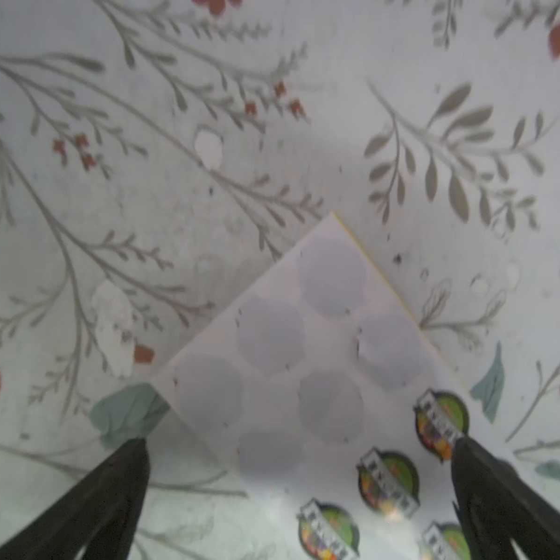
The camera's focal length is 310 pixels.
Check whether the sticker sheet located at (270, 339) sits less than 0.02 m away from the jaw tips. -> Nope
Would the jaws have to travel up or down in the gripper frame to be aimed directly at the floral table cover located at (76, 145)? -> Up
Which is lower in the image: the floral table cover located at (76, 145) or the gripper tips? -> The gripper tips
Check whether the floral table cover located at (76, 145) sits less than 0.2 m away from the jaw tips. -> Yep
